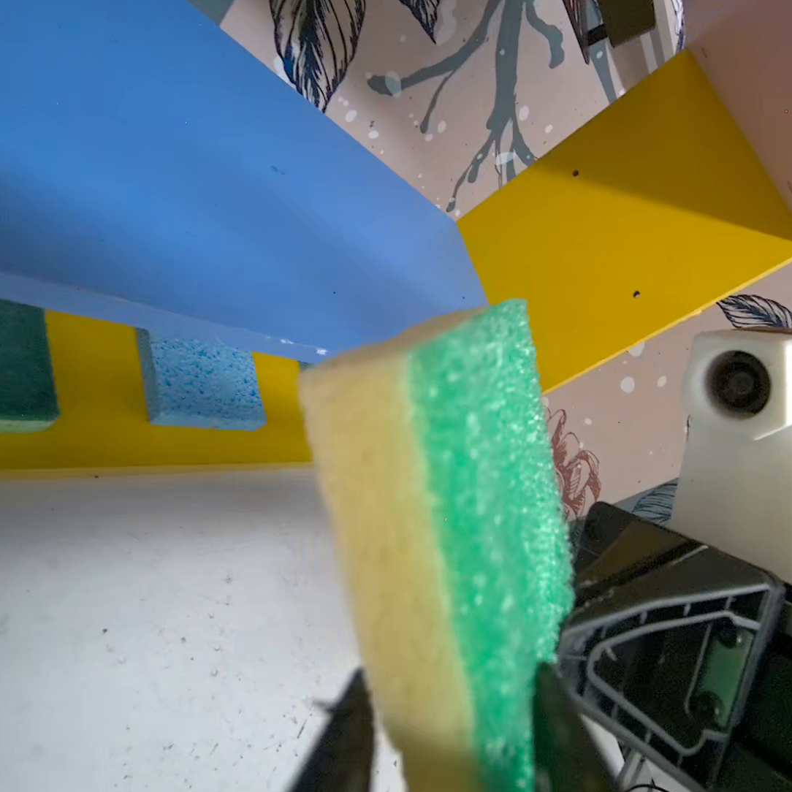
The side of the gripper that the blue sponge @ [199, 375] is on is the left.
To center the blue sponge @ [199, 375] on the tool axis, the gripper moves 15.8 cm left and 3.9 cm down.
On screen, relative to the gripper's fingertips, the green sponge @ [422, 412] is higher.
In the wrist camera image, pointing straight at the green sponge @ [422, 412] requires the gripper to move up.
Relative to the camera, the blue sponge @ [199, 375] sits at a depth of 31.7 cm.
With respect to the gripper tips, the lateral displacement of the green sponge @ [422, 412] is 0.3 cm left.
